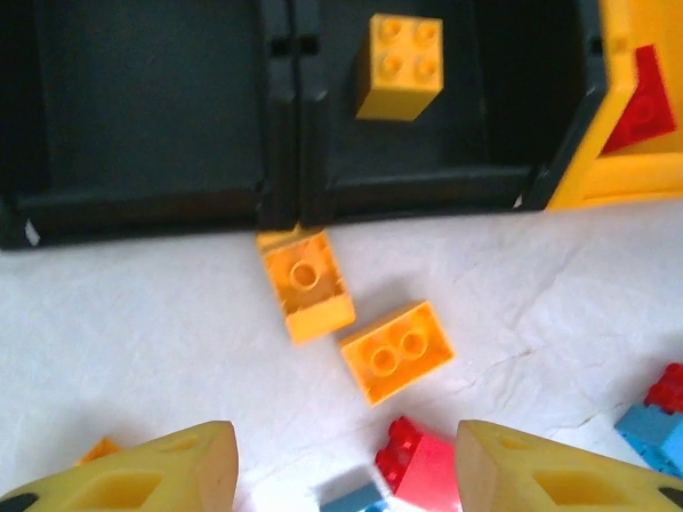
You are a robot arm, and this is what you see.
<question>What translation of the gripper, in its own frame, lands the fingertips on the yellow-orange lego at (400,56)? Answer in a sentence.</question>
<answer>Relative to the jaws and in their own frame, the yellow-orange lego at (400,56) is 25mm right, 73mm up and 148mm forward.</answer>
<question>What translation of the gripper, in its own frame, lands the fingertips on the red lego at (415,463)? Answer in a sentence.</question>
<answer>Relative to the jaws and in their own frame, the red lego at (415,463) is 33mm right, 94mm down and 78mm forward.</answer>
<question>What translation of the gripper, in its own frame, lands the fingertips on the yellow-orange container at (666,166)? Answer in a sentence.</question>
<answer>Relative to the jaws and in their own frame, the yellow-orange container at (666,166) is 158mm right, 25mm up and 149mm forward.</answer>
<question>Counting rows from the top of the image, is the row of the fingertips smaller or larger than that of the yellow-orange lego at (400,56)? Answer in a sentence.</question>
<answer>The row number is larger for the fingertips.</answer>
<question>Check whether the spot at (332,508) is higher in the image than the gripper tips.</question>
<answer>No.</answer>
